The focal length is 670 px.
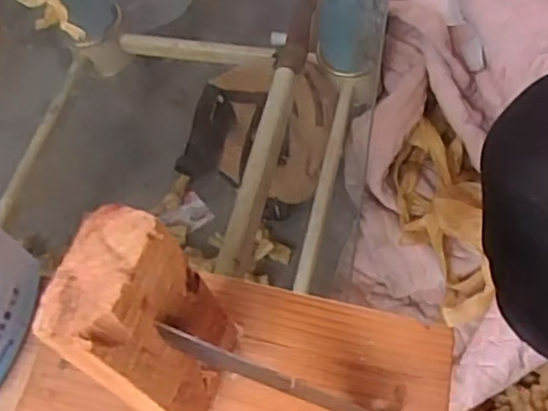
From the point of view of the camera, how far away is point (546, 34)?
2.403ft

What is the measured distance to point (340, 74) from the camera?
77.7 centimetres

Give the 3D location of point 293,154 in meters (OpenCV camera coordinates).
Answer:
(0.024, -0.059, 0.774)

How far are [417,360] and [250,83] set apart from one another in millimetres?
579

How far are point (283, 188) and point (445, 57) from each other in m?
0.244

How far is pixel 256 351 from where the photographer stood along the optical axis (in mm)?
275

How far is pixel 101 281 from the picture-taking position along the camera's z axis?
0.195m

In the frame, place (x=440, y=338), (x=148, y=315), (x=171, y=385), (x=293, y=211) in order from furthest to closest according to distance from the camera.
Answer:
(x=293, y=211) → (x=440, y=338) → (x=171, y=385) → (x=148, y=315)

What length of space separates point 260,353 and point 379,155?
540 mm

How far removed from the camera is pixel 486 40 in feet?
2.417

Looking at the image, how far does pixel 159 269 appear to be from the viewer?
0.210 m

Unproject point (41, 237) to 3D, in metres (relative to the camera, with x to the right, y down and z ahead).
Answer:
(-0.273, 0.036, 0.851)

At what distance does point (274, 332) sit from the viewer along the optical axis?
0.278 metres

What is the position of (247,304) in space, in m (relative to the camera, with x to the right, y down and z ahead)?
(-0.010, 0.041, 0.286)

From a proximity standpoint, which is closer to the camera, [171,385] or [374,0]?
[171,385]

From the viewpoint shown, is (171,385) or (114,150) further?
(114,150)

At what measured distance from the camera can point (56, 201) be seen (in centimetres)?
90.1

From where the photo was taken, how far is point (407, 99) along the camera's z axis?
767mm

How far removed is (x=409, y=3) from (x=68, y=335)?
2.361ft

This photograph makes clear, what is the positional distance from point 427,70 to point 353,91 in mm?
92

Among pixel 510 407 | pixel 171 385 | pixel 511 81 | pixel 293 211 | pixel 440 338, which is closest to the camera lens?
pixel 171 385

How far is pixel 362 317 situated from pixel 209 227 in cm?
59.6

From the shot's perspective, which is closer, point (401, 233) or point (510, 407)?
point (510, 407)
